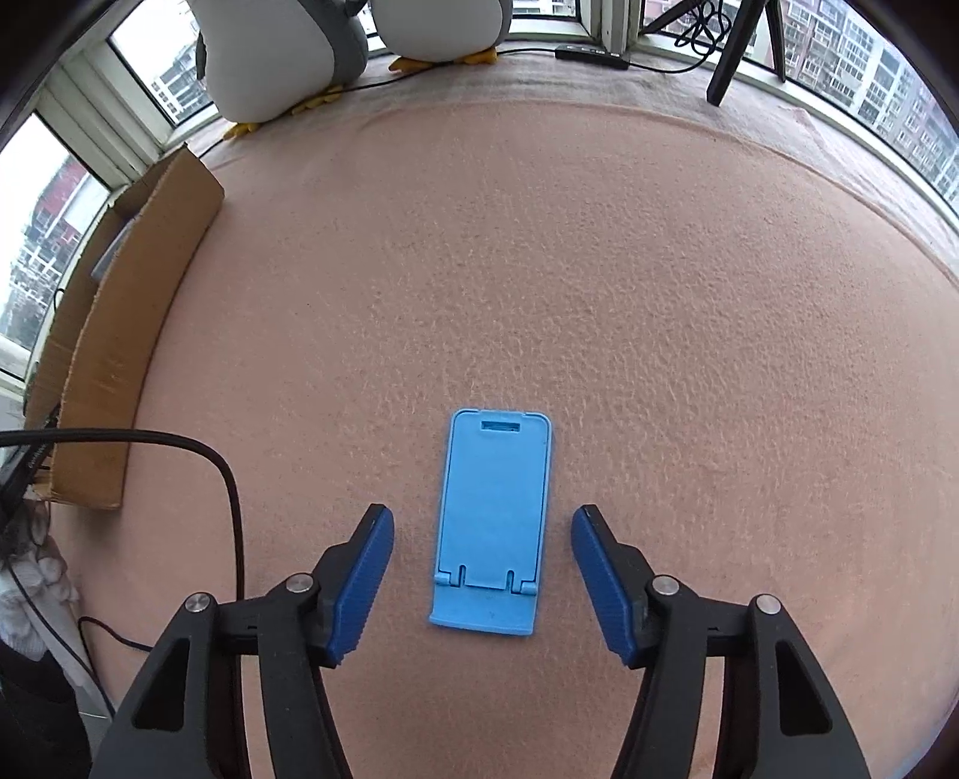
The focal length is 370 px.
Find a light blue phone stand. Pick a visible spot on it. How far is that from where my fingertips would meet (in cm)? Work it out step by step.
Where the fingertips would meet: at (484, 517), depth ≈ 12.9 cm
Light blue phone stand: at (492, 528), depth ≈ 12.3 cm
Ahead = object depth − fingertip depth = 12.3 − 12.9 = -0.6 cm
Right of the fingertips ≈ 0.3 cm
Down from the fingertips ≈ 0.2 cm
Total distance = √(ahead² + right² + down²) = √((-0.6)² + 0.3² + 0.2²) = 0.7 cm
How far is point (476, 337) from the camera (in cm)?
14.6
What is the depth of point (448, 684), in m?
0.113
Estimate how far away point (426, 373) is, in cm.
14.5
